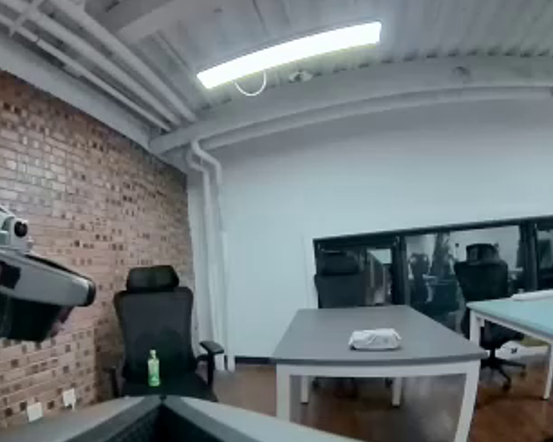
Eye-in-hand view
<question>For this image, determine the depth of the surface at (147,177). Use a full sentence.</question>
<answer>The z-distance from the camera to the surface at (147,177) is 230 centimeters.</answer>
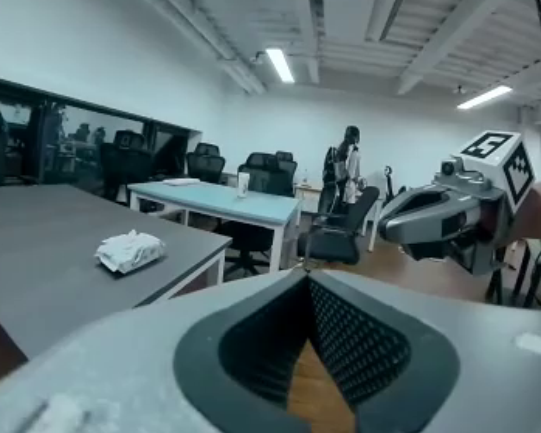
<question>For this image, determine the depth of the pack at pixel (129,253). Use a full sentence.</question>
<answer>The z-distance from the camera to the pack at pixel (129,253) is 60 centimeters.</answer>
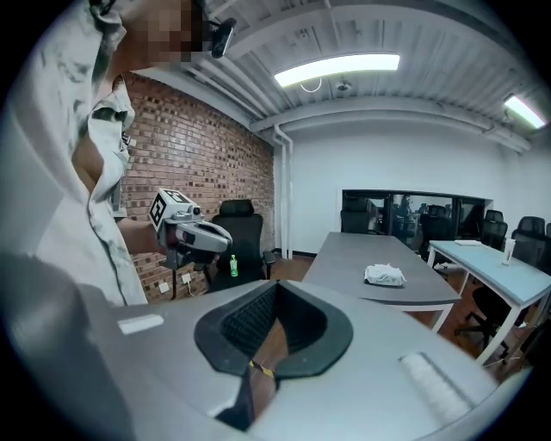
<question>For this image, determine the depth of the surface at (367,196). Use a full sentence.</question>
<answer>The z-distance from the camera to the surface at (367,196) is 199 centimeters.</answer>
